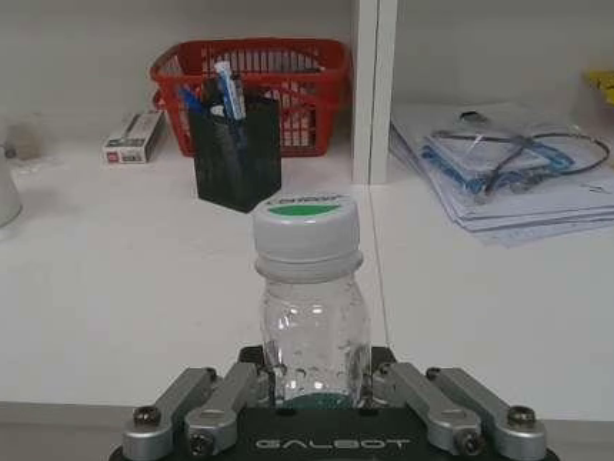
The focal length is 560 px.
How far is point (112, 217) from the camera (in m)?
0.615
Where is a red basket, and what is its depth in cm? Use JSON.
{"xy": [319, 83], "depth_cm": 66.2}
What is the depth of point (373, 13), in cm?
55.5
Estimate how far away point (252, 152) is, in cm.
58.6
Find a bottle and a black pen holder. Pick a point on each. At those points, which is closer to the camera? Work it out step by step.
Bottle: pixel (316, 330), depth ≈ 18.0 cm
Black pen holder: pixel (237, 152), depth ≈ 57.2 cm
Comparison: 18.0 < 57.2
Closer: bottle
